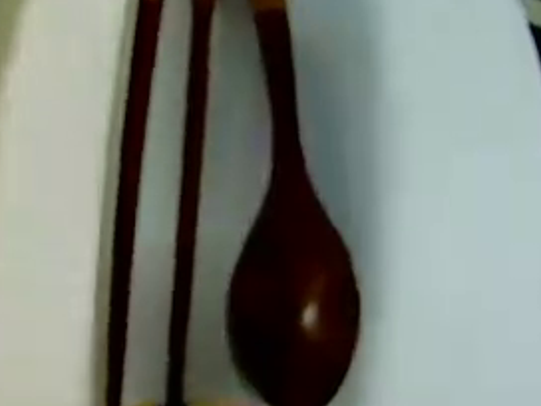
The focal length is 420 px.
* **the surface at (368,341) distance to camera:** 0.134 metres
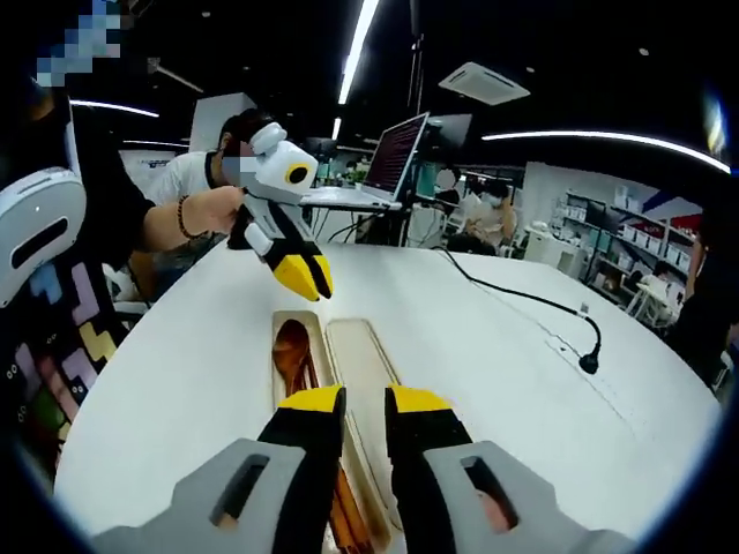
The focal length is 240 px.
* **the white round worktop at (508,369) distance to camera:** 0.236 metres
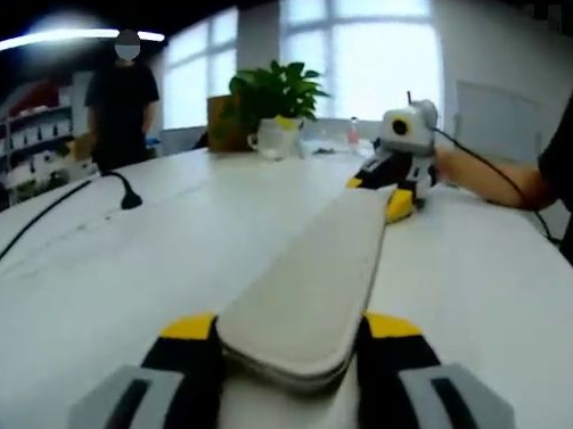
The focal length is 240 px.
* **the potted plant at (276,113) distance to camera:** 0.839 metres
